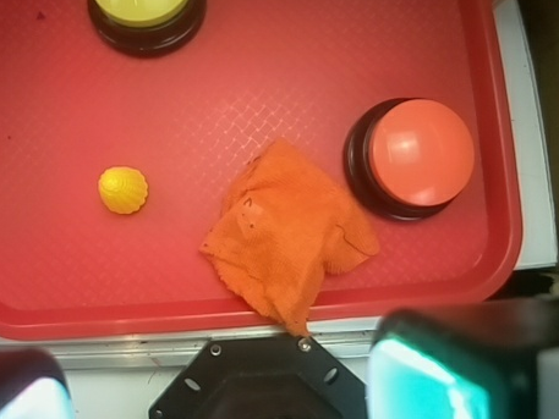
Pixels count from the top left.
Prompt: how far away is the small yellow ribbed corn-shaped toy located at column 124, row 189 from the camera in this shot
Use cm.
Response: 25.6 cm

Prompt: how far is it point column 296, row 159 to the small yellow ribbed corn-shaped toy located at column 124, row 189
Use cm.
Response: 11.8 cm

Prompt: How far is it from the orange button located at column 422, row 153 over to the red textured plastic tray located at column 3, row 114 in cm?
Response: 29.7 cm

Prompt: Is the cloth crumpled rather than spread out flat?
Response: Yes, it's crumpled.

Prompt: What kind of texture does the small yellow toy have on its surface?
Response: Ridged, like a shell

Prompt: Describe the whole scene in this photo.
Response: A red plastic tray holds a crumpled orange cloth, a small ridged yellow toy and two round dome-topped buttons with dark bases, one orange-red and one yellow-green. The tray sits on a pale surface with a metal strip along its lower edge. Dark gripper parts, some with a teal glow, are visible at the bottom of the view.

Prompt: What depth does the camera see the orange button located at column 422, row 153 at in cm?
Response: 26.7 cm

